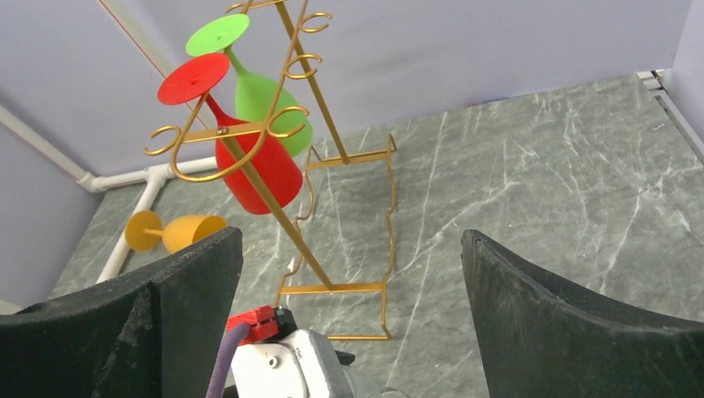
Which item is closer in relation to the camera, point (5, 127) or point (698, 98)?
point (698, 98)

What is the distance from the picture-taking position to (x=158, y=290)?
9.4 centimetres

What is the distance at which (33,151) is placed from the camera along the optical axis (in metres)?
0.837

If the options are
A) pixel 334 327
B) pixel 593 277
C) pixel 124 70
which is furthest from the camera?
pixel 124 70

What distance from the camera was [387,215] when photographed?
2.055 ft

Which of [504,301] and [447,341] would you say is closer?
[504,301]

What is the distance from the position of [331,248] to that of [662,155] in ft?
1.661

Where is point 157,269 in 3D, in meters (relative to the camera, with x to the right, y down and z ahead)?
(-0.049, 0.018, 0.103)

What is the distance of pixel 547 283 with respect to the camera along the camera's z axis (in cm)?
9.2

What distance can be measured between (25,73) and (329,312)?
0.701 m

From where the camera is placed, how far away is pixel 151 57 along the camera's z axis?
0.633 m

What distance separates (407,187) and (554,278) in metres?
0.574

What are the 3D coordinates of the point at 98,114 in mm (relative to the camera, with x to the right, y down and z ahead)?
(-502, -168, 804)

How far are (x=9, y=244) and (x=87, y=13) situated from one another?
1.500 ft

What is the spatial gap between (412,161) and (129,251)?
56.4cm

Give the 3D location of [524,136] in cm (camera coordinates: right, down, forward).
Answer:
(28.7, -10.4, 65.7)

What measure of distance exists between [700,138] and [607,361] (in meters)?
0.701

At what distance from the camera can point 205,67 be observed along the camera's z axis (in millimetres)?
390

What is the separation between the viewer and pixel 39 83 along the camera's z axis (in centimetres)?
75.3

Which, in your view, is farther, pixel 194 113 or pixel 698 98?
pixel 698 98

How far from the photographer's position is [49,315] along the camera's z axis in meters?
0.072

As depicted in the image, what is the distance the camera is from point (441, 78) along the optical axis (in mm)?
711

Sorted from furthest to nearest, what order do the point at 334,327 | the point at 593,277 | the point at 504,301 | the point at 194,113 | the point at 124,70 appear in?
1. the point at 124,70
2. the point at 334,327
3. the point at 593,277
4. the point at 194,113
5. the point at 504,301
